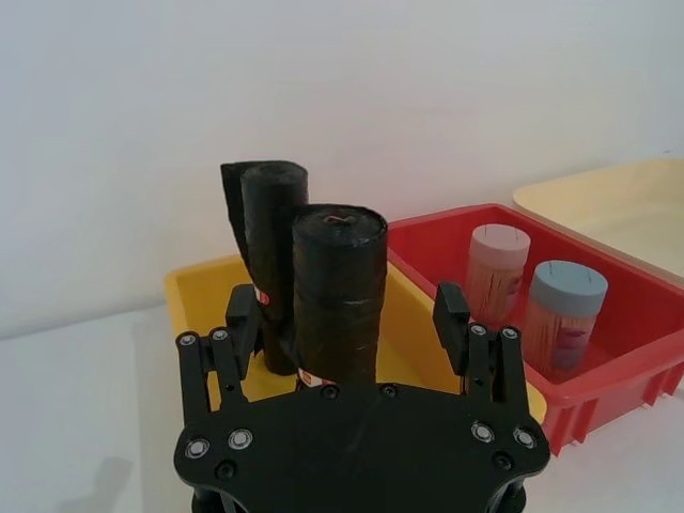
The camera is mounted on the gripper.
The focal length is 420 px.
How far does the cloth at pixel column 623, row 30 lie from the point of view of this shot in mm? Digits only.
no cloth in view
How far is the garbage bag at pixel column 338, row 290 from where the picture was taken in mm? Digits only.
200
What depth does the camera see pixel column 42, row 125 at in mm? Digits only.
334
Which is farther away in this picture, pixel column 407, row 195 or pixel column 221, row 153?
pixel column 407, row 195
